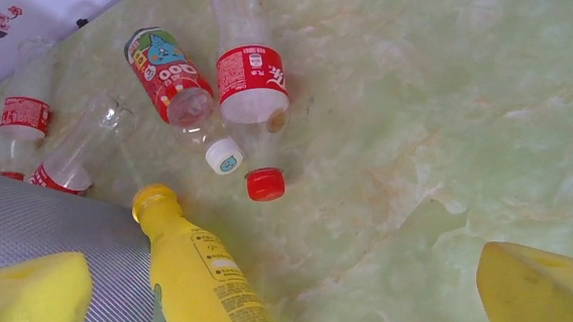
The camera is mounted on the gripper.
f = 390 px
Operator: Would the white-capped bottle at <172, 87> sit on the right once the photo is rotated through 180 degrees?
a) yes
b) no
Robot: a
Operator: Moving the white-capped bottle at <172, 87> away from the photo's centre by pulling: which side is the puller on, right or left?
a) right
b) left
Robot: b
